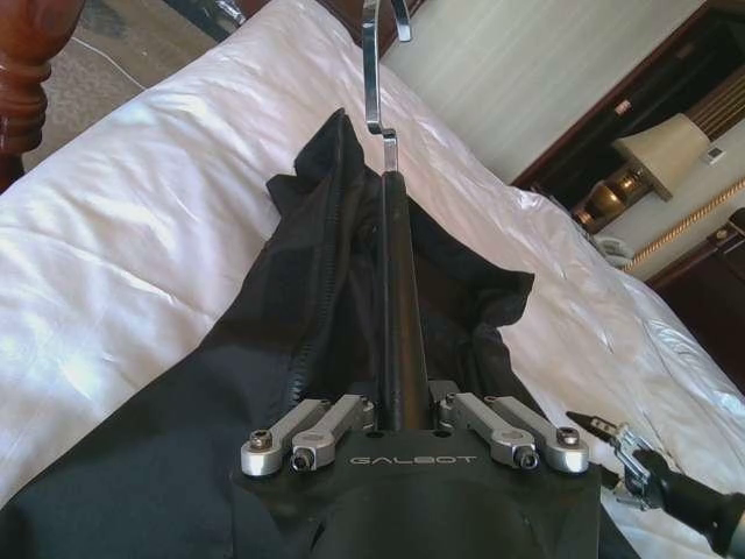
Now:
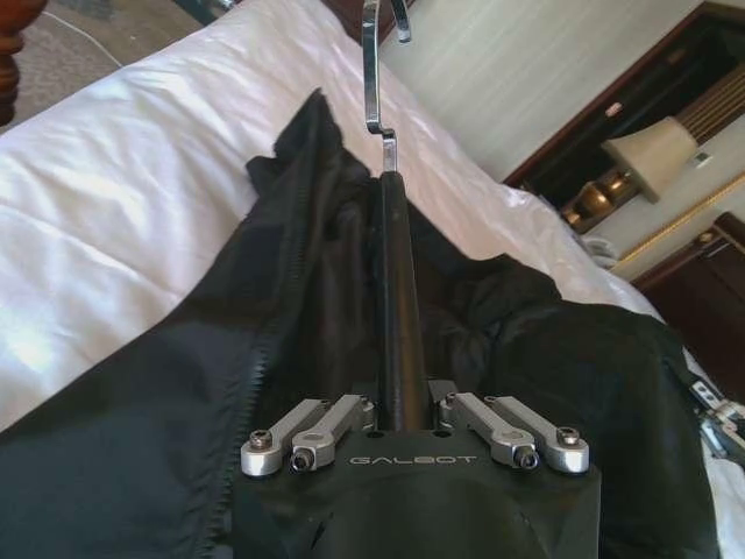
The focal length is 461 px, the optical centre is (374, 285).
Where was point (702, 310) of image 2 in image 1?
[719, 308]
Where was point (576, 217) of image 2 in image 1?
[588, 216]
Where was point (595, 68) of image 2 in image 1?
[603, 66]
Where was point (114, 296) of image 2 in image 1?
[152, 320]
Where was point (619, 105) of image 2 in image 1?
[628, 103]
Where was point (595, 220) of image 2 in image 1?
[607, 219]
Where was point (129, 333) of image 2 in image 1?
[169, 357]
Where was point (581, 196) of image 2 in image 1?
[592, 195]
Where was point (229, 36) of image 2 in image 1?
[244, 54]
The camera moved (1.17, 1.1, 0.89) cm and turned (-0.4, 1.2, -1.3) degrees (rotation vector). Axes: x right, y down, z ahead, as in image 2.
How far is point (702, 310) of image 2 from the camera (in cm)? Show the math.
Same point in image 1: (719, 308)
Lens distortion: small
Corrected for the turn = (719, 308) rotated by (0.4, -1.2, 1.3) degrees = (703, 312)
Parallax in y = 312 - 310 = 2 px, too small to triangulate
Estimated depth ≈ 201.5 cm
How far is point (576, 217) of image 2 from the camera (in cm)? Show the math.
Same point in image 1: (588, 216)
Lens distortion: small
Corrected for the turn = (588, 216) rotated by (0.4, -1.2, 1.3) degrees = (578, 218)
Parallax in x = 578 - 576 = 2 px, too small to triangulate
Estimated depth ≈ 265.8 cm
